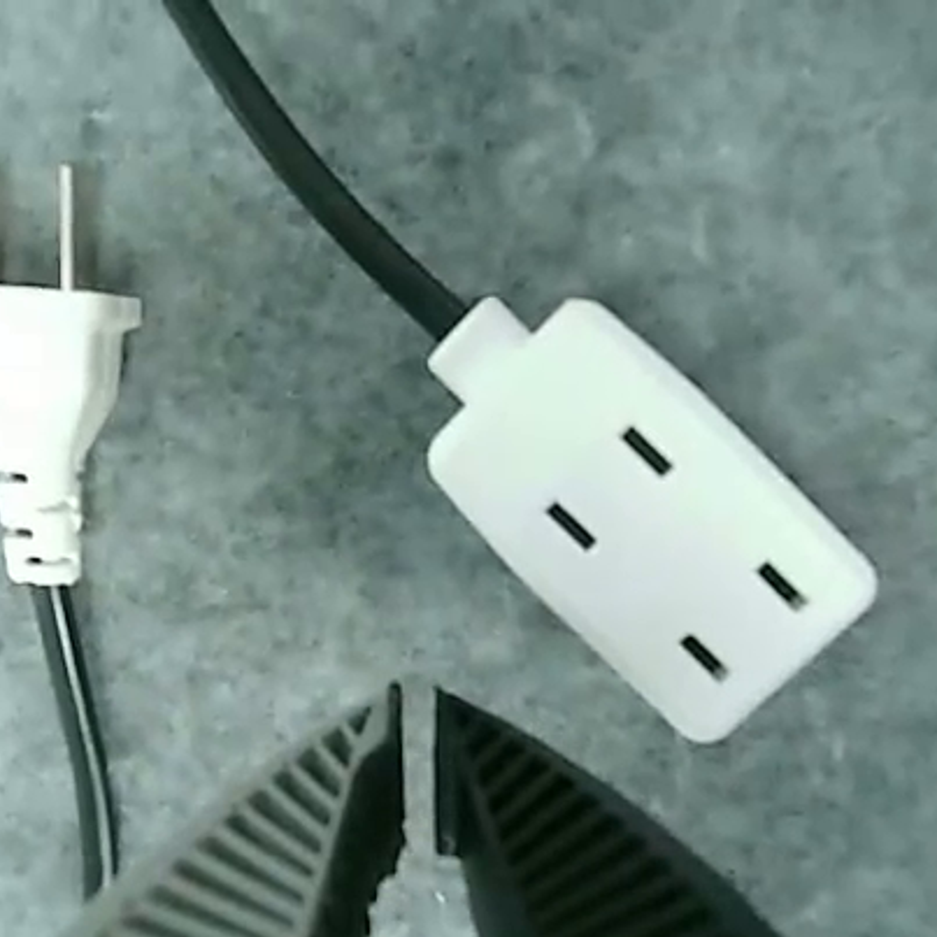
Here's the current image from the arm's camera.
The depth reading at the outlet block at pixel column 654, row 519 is 0.119 m.
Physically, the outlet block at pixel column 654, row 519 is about 0.057 m in length.
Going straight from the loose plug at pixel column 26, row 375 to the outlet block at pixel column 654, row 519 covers 0.079 m.
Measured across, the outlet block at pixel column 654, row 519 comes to 0.030 m.
